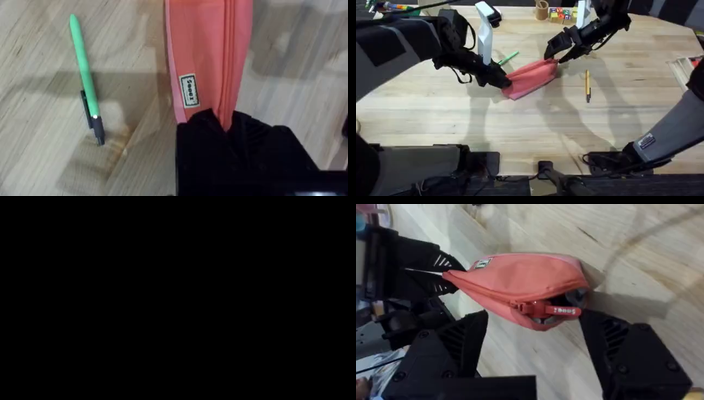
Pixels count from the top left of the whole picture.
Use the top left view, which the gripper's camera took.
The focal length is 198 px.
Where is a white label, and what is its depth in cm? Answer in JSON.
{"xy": [189, 90], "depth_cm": 21.7}
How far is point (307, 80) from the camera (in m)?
0.323
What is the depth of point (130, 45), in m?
0.239
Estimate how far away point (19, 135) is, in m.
0.204
